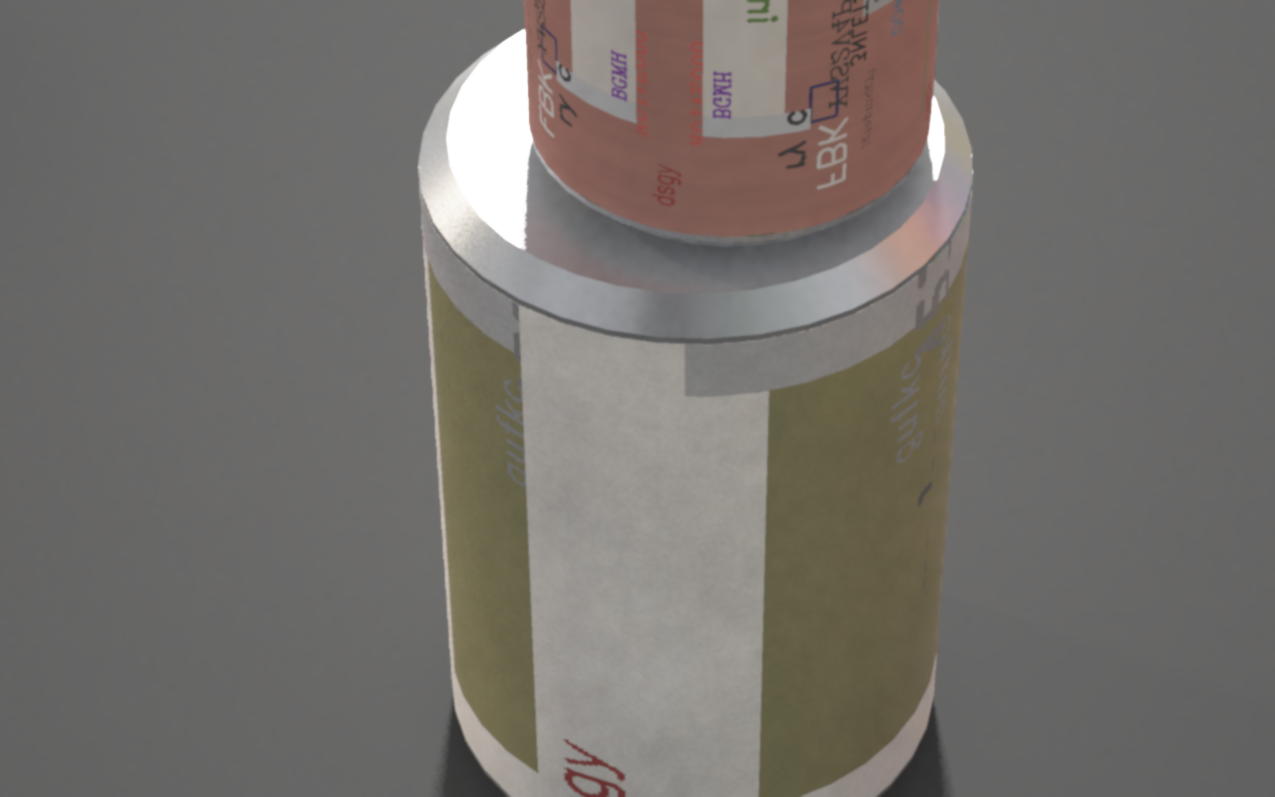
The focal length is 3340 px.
Query: Where along the depth axis is the can seen at (686, 472), counting from the camera, in millimetres? Answer in a sentence.
Result: The camera sees the can seen at (686, 472) at a depth of 436 mm.
Query: Any idea how far the surface at (473, 43) is from the can seen at (686, 472), in millimetres? Answer in a sentence.
Result: The real-world distance between the surface at (473, 43) and the can seen at (686, 472) is approximately 226 mm.
Query: Tell me how much more distant the surface at (473, 43) is than the surface at (580, 330). Give it in millimetres. Answer in a sentence.
Result: Along the depth axis, the surface at (473, 43) lies beyond the surface at (580, 330) by 221 mm.
Query: How far is the surface at (606, 738) from me, looking through this camera, in millimetres? Answer in a sentence.
Result: The distance from the camera to the surface at (606, 738) is 474 mm.
Query: Which is the more faraway one, the surface at (436, 94) or the surface at (608, 403)? Answer in a sentence.
Result: In terms of distance to the camera, between the surface at (436, 94) and the surface at (608, 403) the larger belongs to the surface at (436, 94).
Query: Less than 900 mm between the lens and the surface at (501, 401)?
Result: yes
Query: i need the depth for the surface at (828, 47)
Give it in millimetres. Answer in a sentence.
Result: From the viewpoint of this photo, the surface at (828, 47) is 403 mm away.
Query: How far is the surface at (436, 94) from the surface at (828, 47), in millimetres? Answer in a sentence.
Result: The vector from the surface at (436, 94) to the surface at (828, 47) has a length of 237 mm.
